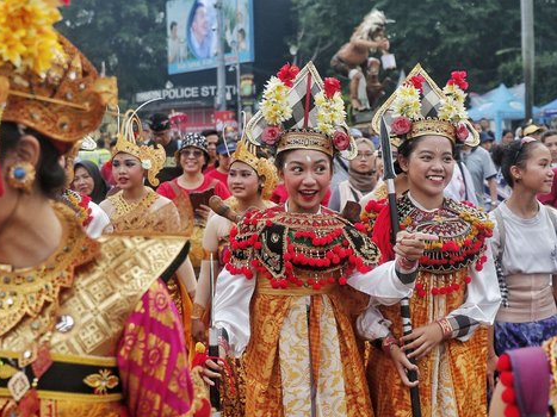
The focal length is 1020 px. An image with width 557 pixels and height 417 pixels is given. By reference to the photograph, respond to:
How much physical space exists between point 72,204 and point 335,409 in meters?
2.15

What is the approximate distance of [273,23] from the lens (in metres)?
55.6

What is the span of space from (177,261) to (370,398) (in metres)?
3.19

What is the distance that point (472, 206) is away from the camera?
5.84 metres

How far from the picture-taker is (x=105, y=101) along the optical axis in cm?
265

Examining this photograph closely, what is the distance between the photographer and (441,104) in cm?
590

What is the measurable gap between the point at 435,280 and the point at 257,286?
0.98 meters

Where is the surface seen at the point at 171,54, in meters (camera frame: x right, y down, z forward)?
(-6.39, -9.20, 60.82)

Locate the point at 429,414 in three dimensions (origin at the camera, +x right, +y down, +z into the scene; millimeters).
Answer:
(824, 1119, 5502)

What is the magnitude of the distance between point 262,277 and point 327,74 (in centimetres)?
3933

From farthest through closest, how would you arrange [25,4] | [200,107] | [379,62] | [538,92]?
1. [200,107]
2. [538,92]
3. [379,62]
4. [25,4]

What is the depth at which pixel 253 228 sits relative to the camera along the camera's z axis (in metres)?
5.51

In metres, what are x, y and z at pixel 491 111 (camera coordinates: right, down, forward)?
(6.53, -2.97, 31.07)

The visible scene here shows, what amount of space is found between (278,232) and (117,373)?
2.92 meters

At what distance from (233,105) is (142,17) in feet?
51.0

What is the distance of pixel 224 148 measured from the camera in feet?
36.9

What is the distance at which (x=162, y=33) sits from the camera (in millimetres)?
63960

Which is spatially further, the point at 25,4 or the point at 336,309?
the point at 336,309

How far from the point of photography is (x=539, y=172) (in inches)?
240

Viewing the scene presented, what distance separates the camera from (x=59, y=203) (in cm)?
278

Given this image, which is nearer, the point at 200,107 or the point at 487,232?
the point at 487,232

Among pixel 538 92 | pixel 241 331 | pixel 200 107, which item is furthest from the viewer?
pixel 200 107

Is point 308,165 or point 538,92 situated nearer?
point 308,165
